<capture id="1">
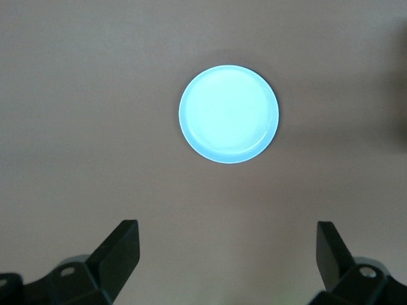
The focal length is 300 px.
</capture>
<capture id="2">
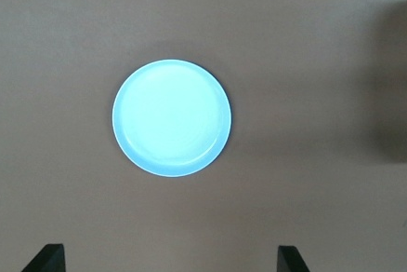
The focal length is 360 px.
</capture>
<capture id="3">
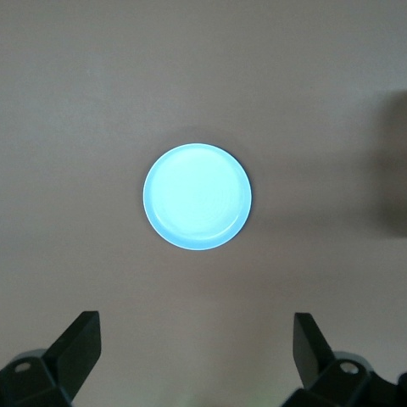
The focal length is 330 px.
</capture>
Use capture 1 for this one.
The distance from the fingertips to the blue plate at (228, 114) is 0.422 m.
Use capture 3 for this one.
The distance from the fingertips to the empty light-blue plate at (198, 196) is 0.423 m.
